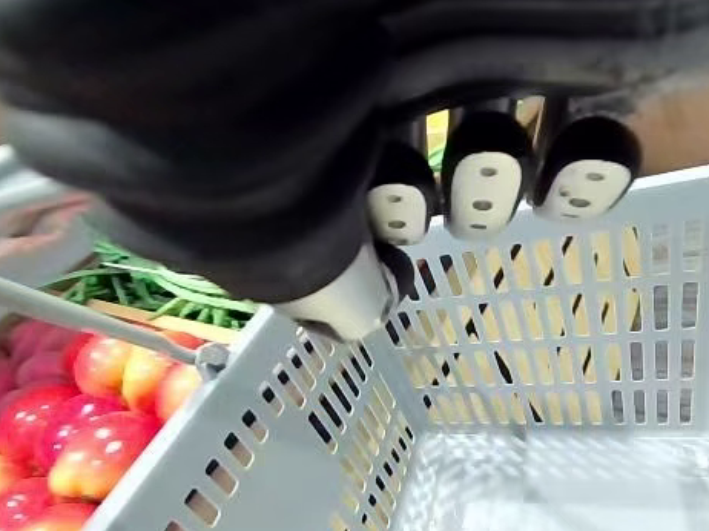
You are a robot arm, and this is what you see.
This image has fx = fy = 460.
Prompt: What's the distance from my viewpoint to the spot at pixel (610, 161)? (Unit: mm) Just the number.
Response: 79

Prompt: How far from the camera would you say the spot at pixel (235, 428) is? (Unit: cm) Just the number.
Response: 23.4

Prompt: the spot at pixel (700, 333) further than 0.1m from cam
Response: Yes.

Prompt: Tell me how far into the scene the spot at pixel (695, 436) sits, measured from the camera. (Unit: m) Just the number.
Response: 0.295

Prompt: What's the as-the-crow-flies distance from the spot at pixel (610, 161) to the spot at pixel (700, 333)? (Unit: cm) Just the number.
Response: 24.2

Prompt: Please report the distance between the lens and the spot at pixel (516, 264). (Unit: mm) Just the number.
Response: 278

